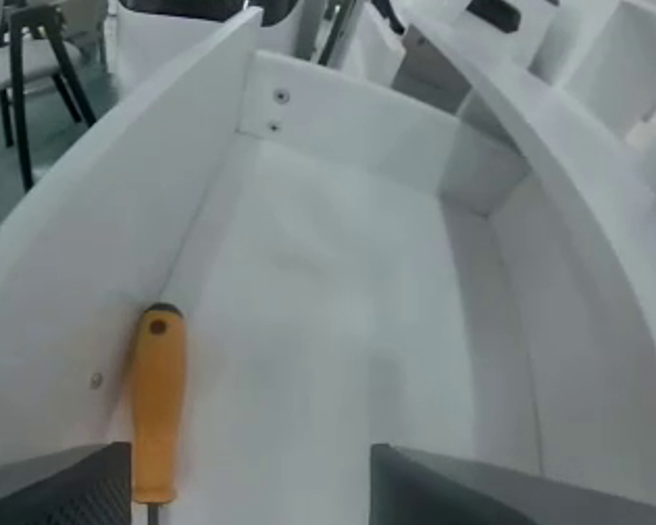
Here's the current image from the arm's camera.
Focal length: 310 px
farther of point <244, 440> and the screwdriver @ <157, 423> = point <244, 440>
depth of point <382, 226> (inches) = 10.9
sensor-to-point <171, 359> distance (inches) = 5.3
